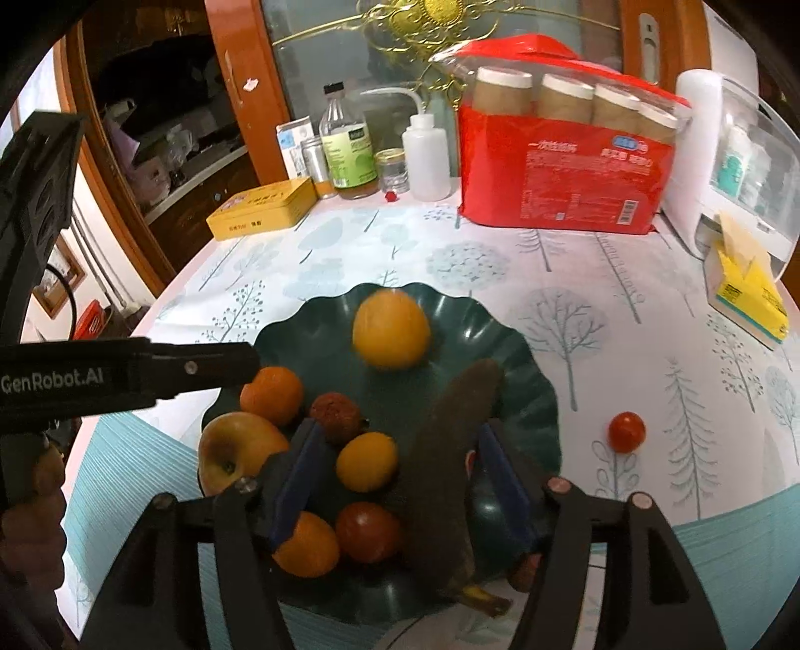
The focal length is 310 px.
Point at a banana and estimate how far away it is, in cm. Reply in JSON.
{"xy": [445, 450], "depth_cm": 15.1}
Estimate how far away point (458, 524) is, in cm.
12.5
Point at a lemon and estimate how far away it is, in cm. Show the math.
Location: (391, 336)
Edges: (392, 289), (392, 369)
Apparent span = 369 − 289 = 80 px
Real span ≈ 5.4 cm
Distance = focal length × real span / apparent span = 310 × 5.4 / 80 = 20.9 cm
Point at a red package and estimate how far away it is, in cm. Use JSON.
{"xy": [560, 170], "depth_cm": 25.7}
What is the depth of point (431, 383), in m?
0.214
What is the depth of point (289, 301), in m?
0.305
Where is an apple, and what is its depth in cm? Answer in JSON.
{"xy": [235, 450], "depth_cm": 13.8}
